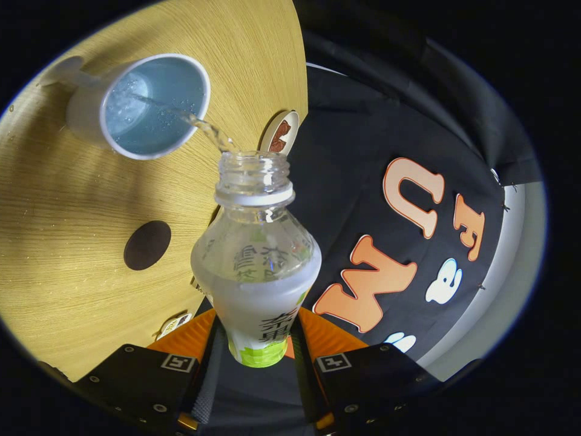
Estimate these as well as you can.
measured depth of the spot at pixel (x=414, y=168) = 66.0 cm
camera proximity the spot at pixel (x=318, y=302) vs the round dark coaster located at (x=146, y=245) = the round dark coaster located at (x=146, y=245)
measured distance the spot at pixel (x=334, y=154) to the round dark coaster located at (x=146, y=245) = 66.7 cm
depth reading for the spot at pixel (x=266, y=126) = 46.9 cm
closer to viewer the spot at pixel (x=334, y=154) vs the spot at pixel (x=274, y=218) = the spot at pixel (x=274, y=218)
the spot at pixel (x=256, y=357) camera depth = 12.0 cm
